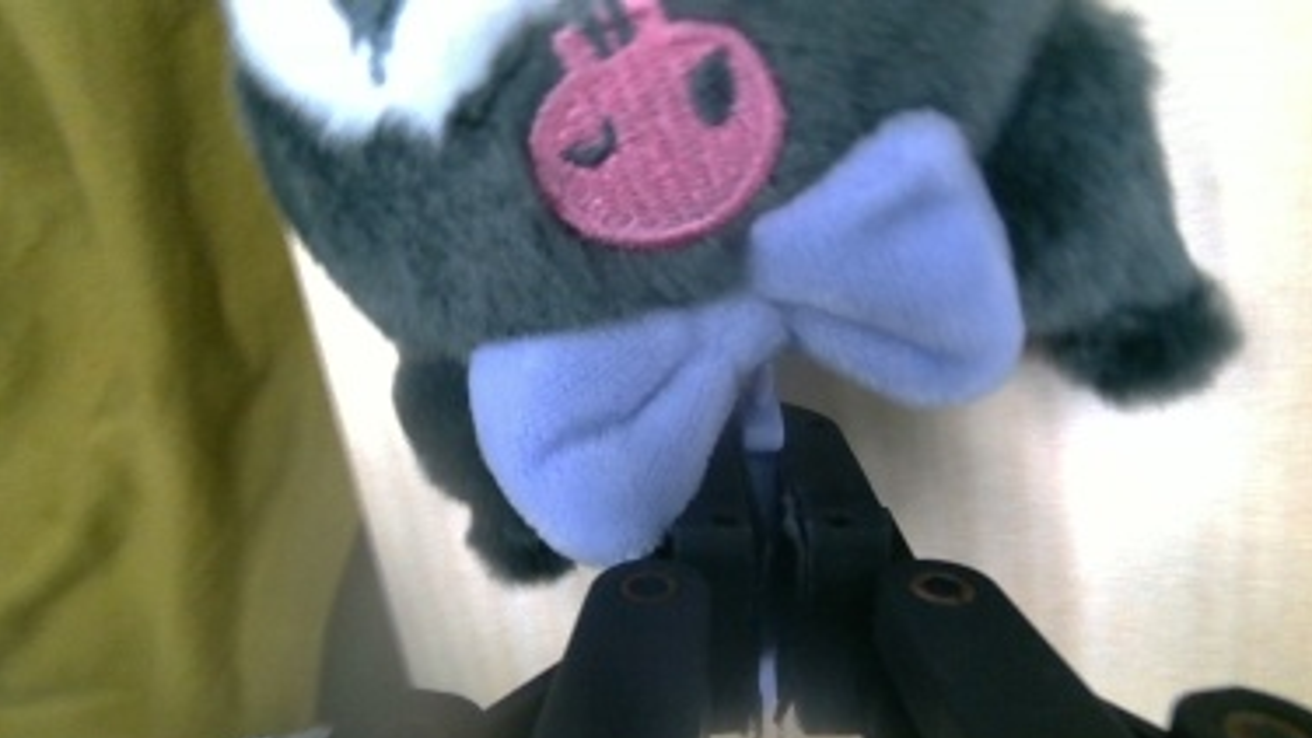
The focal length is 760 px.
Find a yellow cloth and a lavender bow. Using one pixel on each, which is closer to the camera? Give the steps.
Yellow cloth: pixel (99, 351), depth: about 18.1 cm
Lavender bow: pixel (893, 264), depth: about 6.3 cm
Comparison: 6.3 < 18.1
Answer: lavender bow
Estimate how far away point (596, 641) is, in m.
0.06
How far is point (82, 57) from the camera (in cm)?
15.6
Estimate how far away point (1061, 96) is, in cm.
7.0
